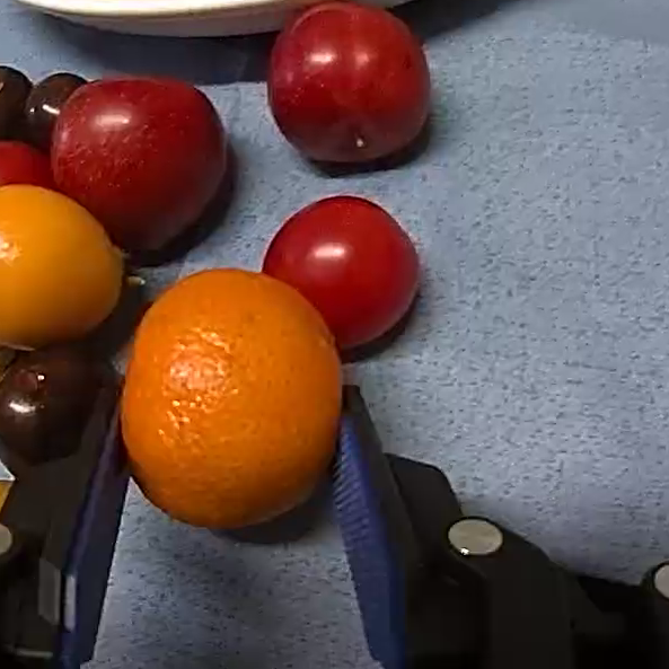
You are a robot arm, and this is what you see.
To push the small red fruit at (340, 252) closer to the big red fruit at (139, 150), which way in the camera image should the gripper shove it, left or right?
left
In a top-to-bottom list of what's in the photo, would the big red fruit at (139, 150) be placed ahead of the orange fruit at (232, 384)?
yes
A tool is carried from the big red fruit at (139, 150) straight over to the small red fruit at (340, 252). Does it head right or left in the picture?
right
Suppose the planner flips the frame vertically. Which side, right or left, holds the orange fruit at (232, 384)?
left
